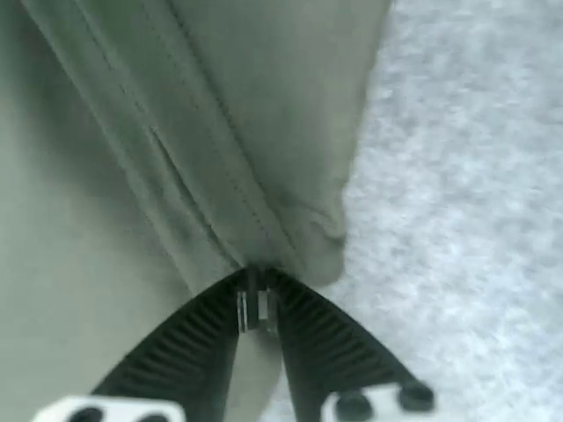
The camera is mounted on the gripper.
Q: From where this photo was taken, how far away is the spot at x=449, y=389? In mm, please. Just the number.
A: 188
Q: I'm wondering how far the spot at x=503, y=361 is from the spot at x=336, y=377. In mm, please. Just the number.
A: 126
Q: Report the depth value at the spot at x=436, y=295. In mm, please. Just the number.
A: 144
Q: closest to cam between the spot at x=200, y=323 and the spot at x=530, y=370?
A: spot at x=200, y=323
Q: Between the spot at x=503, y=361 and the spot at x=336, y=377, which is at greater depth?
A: spot at x=503, y=361
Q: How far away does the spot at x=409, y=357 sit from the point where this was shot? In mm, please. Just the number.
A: 168
